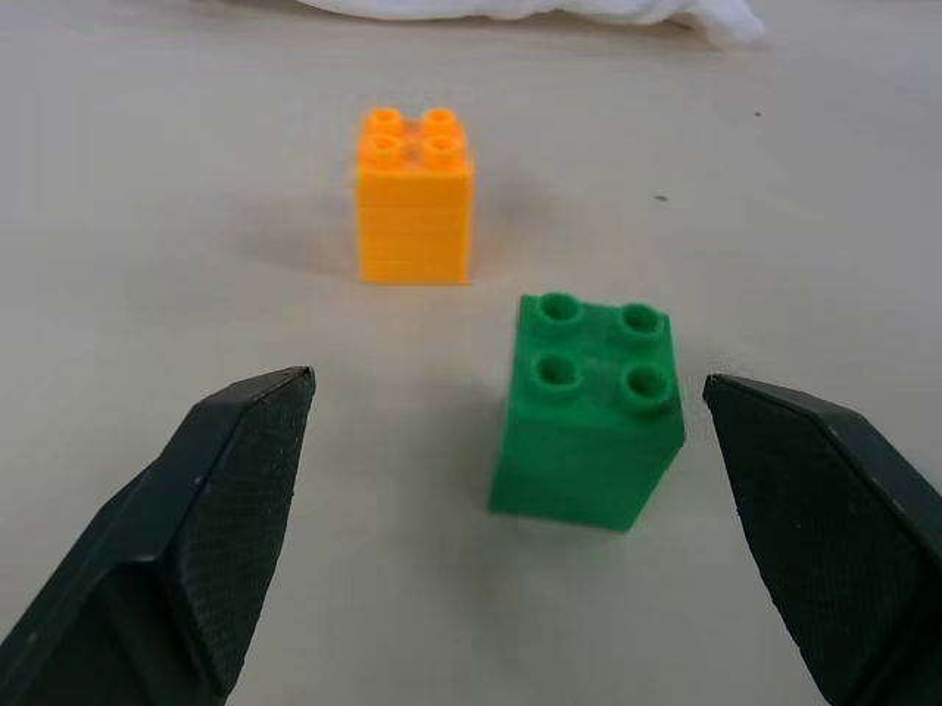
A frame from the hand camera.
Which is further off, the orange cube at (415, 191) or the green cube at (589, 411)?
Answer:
the orange cube
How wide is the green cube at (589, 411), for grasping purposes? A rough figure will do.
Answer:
3 centimetres
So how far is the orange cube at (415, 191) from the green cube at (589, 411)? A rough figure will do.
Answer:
9 centimetres
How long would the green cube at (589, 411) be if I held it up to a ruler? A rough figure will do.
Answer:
5 centimetres
